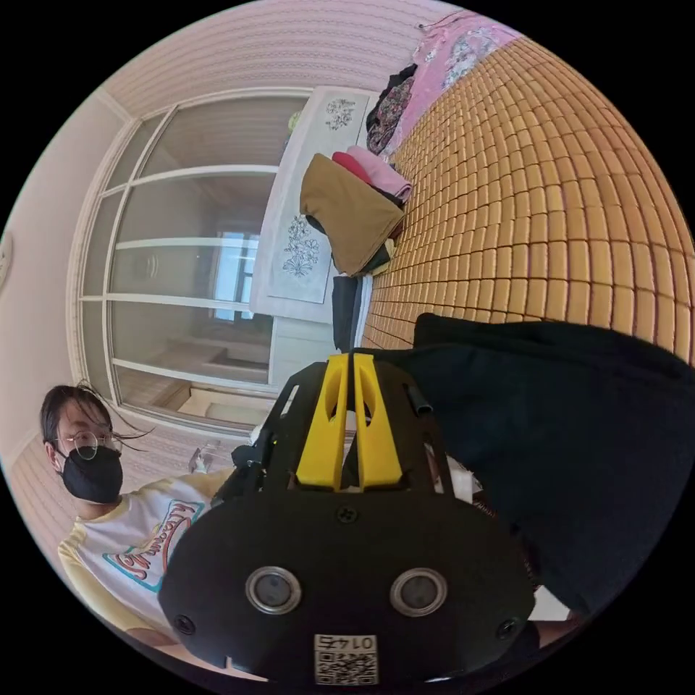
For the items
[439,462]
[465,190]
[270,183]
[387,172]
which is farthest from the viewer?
[270,183]

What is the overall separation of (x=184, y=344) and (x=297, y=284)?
905 mm

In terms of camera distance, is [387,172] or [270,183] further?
[270,183]

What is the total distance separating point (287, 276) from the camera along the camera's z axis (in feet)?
3.436

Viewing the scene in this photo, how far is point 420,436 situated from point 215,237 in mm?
1480

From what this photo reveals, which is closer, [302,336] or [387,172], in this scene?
[387,172]

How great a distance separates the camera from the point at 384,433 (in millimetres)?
72

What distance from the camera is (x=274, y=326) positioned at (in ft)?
3.986

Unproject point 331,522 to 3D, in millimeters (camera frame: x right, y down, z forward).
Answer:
(-5, 43, 42)

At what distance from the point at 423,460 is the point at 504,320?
0.692ft

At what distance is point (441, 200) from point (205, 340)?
146.0cm

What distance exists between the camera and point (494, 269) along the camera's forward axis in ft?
0.660

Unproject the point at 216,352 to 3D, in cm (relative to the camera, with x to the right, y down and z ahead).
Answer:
(-91.5, -1.5, 122.5)

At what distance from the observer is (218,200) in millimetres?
912

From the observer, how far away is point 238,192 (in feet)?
3.054

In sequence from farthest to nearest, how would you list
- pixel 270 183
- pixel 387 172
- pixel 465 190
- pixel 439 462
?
pixel 270 183 → pixel 387 172 → pixel 465 190 → pixel 439 462

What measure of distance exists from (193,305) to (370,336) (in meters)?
1.204

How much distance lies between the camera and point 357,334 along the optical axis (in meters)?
0.723

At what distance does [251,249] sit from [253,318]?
17.22 inches

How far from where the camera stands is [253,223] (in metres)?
1.017

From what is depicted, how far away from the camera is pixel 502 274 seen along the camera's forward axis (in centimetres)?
19.0

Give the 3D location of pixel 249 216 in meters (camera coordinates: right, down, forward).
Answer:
(-0.618, -0.856, 0.997)

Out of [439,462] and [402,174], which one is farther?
[402,174]
